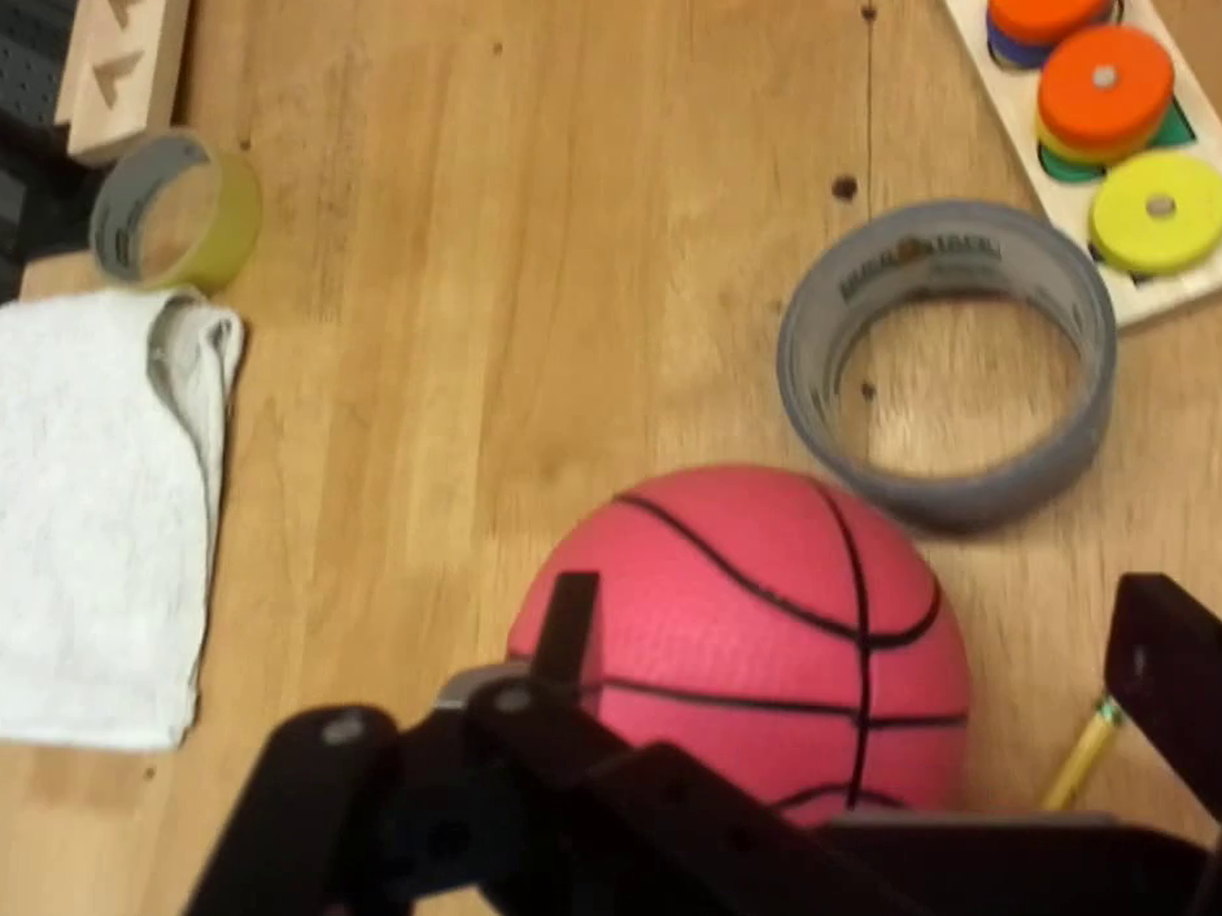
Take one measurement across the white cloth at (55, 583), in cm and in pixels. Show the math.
Actual size ~ 20.9 cm
Edge pixels: (34, 744), (95, 293)
Size in pixels = sqrt((95 - 34)**2 + (744 - 293)**2) = 455 px
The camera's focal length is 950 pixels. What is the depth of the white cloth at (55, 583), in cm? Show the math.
Distance = focal length * actual size / size in pixels = 950 * 20.9 / 455 = 43.6 cm
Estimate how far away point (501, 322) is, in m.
0.378
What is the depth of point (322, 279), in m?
0.421
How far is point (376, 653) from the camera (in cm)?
36.9
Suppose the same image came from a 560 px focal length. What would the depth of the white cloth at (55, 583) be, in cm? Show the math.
Distance = focal length * actual size / size in pixels = 560 * 20.9 / 455 = 25.7 cm
